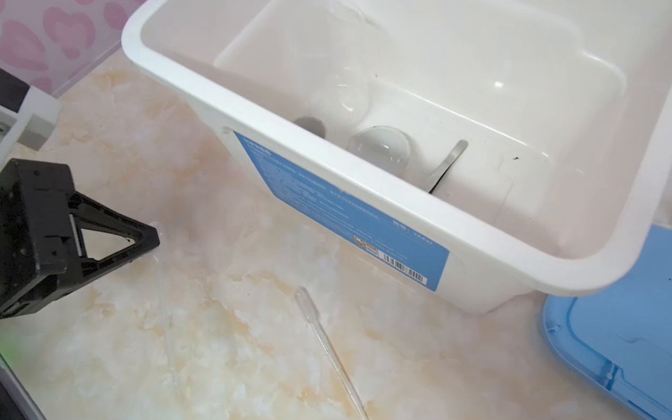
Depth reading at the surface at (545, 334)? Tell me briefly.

Around 28.0cm.

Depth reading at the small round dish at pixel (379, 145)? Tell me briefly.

Around 37.5cm.

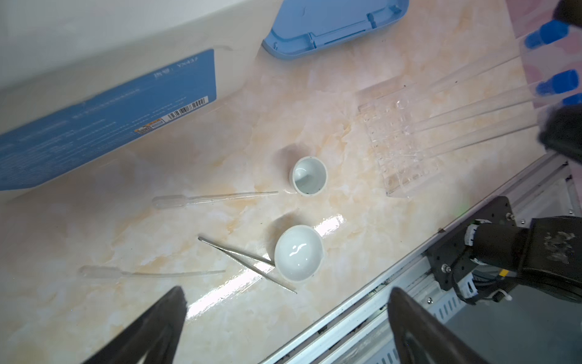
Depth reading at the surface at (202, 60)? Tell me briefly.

Around 13.8cm.

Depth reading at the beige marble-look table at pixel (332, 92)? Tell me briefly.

Around 29.0cm.

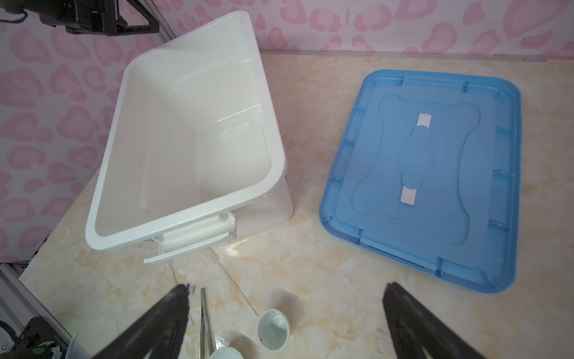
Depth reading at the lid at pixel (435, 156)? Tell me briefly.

Around 32.5cm.

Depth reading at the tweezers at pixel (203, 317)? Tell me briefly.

Around 31.9cm.

